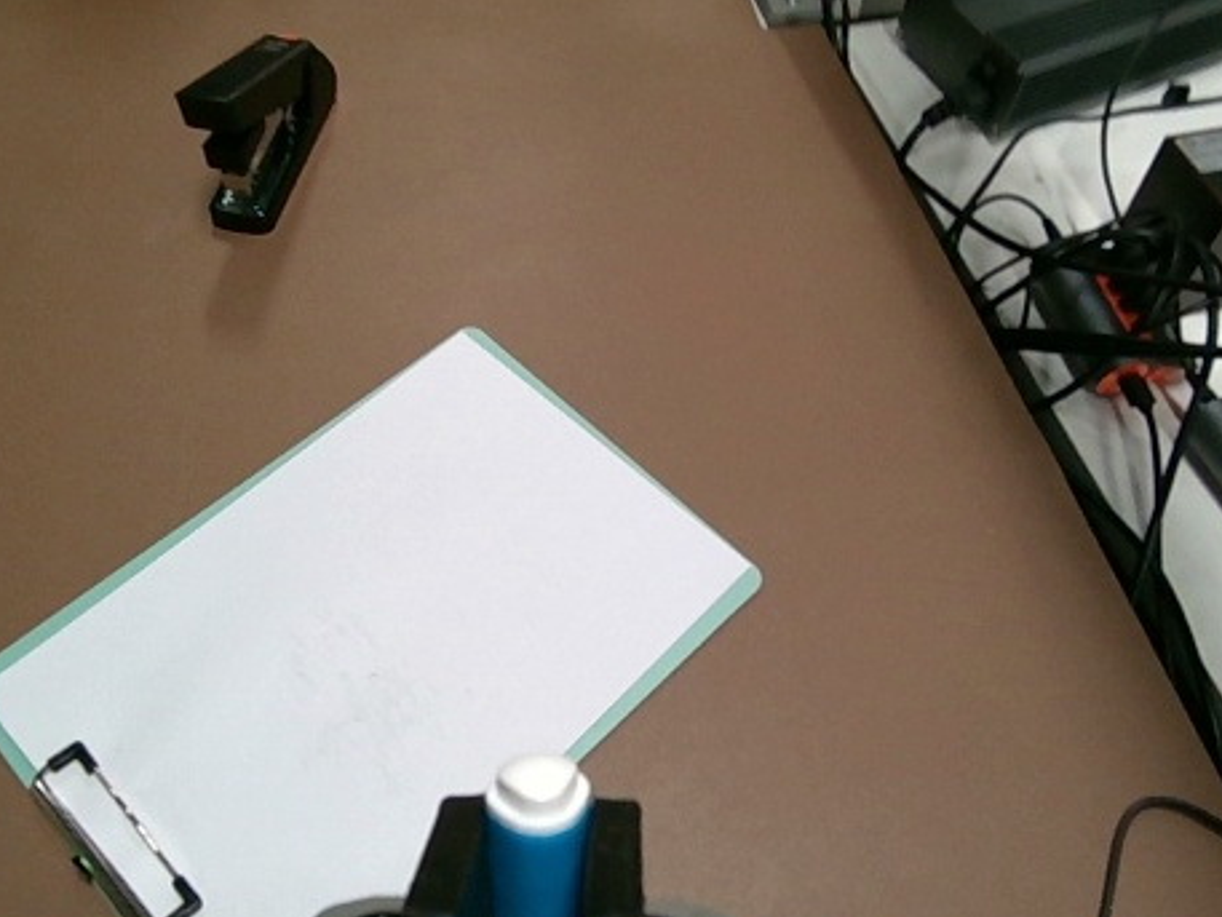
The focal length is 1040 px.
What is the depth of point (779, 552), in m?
0.519
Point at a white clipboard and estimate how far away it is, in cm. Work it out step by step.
Position in the image: (450, 586)
Edge pixels: (79, 857), (633, 465)
Size in pixels = √((633 - 79)² + (857 - 465)²) = 679 px
Real size ≈ 30.7 cm
Distance = focal length · real size / size in pixels = 1040 · 30.7 / 679 = 47.0 cm
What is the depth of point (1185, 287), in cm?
52.3
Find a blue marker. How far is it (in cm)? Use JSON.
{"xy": [538, 795], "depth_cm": 15.2}
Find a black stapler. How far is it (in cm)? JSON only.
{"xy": [260, 105], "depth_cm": 58.3}
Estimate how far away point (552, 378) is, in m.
0.569
